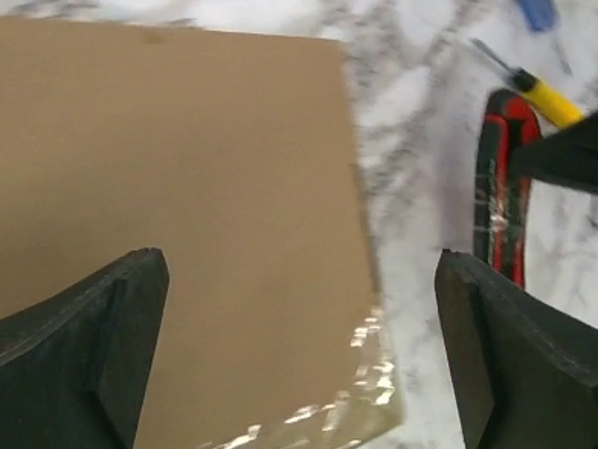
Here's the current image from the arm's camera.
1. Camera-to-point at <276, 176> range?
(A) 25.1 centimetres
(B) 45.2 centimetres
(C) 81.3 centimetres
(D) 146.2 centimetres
(A)
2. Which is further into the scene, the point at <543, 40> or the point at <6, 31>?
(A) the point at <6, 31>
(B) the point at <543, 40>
(B)
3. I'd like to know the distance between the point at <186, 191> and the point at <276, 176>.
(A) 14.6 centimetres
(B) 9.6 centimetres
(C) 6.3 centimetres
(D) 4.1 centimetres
(D)
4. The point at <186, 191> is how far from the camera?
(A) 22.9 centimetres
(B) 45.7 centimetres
(A)
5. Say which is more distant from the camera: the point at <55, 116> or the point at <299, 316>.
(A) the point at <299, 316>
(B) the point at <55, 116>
(A)
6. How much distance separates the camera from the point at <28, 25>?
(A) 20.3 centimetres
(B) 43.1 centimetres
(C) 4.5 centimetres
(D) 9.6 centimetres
(A)
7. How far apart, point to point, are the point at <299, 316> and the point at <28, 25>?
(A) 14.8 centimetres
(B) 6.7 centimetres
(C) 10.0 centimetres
(A)
